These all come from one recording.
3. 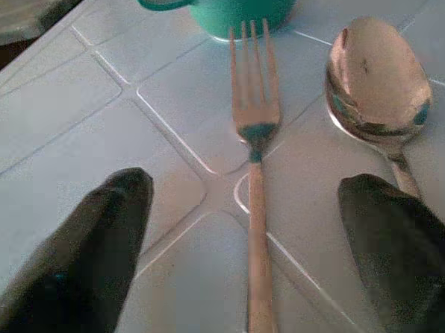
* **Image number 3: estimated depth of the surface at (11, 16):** 39 cm.
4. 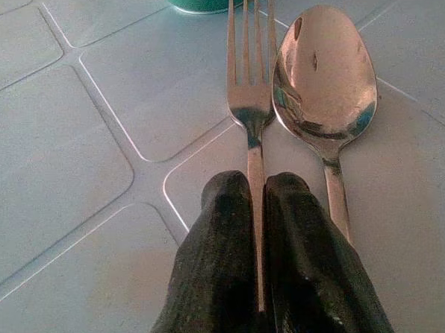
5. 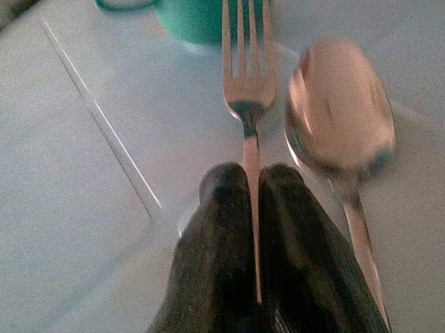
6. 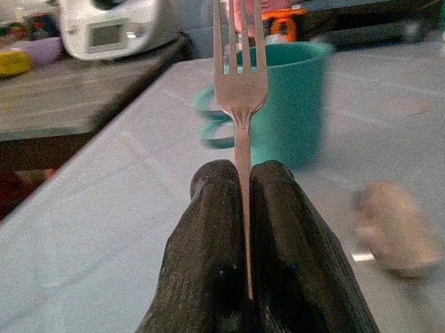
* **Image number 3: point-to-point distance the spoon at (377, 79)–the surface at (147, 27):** 19 cm.
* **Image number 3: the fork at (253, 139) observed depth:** 13 cm.
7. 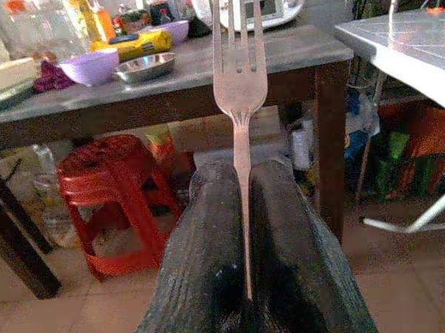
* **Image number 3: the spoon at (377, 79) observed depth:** 12 cm.
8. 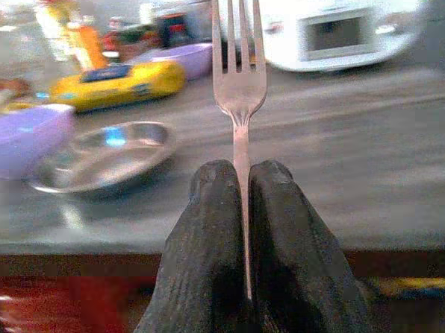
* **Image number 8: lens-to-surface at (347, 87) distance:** 46 cm.
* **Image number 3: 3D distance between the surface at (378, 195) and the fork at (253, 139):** 6 cm.
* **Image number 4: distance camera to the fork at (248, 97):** 13 cm.
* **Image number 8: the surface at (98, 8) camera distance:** 83 cm.
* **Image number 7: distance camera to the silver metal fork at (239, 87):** 13 cm.
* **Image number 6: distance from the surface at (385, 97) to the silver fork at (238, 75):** 29 cm.
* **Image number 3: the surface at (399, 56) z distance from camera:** 12 cm.
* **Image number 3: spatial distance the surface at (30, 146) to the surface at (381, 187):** 18 cm.
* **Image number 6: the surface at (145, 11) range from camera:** 75 cm.
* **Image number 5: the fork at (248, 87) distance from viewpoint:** 14 cm.
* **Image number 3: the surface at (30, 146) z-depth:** 17 cm.
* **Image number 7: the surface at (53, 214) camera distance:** 128 cm.
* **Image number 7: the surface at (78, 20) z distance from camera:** 112 cm.
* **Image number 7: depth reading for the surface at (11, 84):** 83 cm.
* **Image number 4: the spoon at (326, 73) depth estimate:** 12 cm.
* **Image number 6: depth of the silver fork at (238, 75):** 13 cm.
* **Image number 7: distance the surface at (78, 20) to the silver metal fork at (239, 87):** 124 cm.
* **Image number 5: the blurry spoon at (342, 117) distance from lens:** 11 cm.
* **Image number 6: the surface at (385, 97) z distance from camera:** 36 cm.
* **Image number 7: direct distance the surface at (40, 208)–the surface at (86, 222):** 33 cm.
